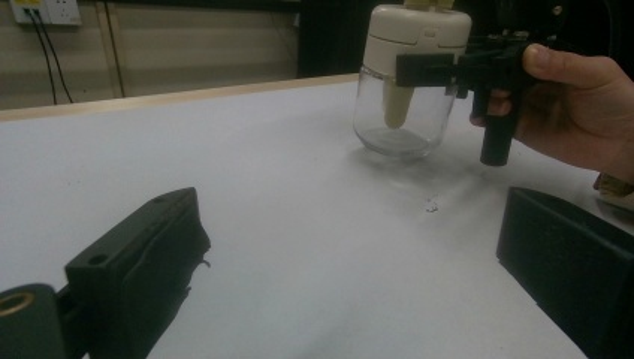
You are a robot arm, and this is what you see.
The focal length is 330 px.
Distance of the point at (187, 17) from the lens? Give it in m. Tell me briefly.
The point at (187, 17) appears at a camera distance of 1.391 m.
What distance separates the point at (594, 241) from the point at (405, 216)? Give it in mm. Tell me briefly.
distance from the point at (594, 241) to the point at (405, 216) is roughly 190 mm
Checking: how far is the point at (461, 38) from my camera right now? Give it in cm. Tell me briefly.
From the viewpoint of this photo, the point at (461, 38) is 23.9 cm away.
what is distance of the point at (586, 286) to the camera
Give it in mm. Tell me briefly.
The range from the camera to the point at (586, 286) is 69 mm.
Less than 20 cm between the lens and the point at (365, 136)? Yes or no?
no
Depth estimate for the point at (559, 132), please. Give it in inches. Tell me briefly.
The point at (559, 132) lies at roughly 10.5 in from the camera.
